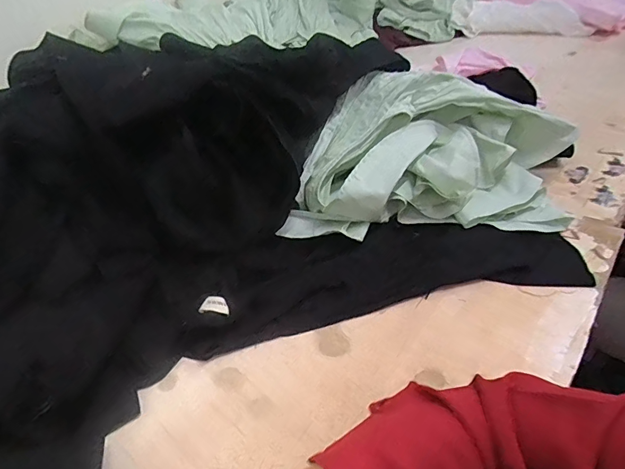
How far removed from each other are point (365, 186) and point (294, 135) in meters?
0.13

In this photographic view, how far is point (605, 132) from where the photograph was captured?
0.83 metres

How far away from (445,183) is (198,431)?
17.13 inches

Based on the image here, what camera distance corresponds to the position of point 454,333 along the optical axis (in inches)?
19.02

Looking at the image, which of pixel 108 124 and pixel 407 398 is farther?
pixel 108 124

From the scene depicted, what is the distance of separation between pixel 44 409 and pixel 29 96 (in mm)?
379

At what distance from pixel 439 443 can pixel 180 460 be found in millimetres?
249

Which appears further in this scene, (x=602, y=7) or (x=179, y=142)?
(x=602, y=7)

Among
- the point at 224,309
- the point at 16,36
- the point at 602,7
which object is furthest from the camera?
the point at 602,7

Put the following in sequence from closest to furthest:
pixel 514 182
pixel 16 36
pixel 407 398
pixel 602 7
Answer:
pixel 407 398
pixel 514 182
pixel 16 36
pixel 602 7

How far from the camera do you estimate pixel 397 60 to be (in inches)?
27.59

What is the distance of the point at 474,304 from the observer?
0.52 meters

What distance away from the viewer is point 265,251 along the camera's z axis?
0.57 meters

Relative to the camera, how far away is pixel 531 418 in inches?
11.66

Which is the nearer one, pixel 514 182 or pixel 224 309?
pixel 224 309

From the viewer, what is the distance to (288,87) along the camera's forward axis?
58.2cm

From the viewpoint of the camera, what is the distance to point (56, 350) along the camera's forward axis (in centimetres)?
40.8

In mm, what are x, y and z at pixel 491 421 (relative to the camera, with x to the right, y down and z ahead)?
(135, 142, 316)

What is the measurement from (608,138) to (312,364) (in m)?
0.76

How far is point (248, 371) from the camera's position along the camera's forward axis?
0.47 meters

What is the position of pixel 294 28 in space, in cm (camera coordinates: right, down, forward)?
(-5.6, -63.3, 128.1)

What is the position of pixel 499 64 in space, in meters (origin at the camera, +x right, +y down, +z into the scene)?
(0.483, -0.439, 1.078)

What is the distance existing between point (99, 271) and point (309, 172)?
306 mm
